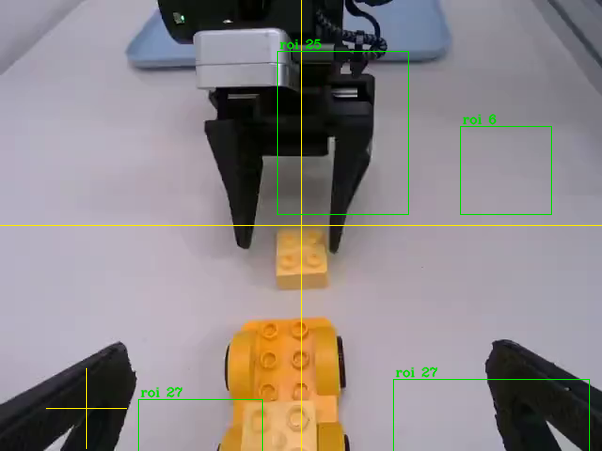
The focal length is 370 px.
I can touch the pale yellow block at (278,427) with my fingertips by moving 1 centimetre left, 7 centimetres down and 3 centimetres forward.
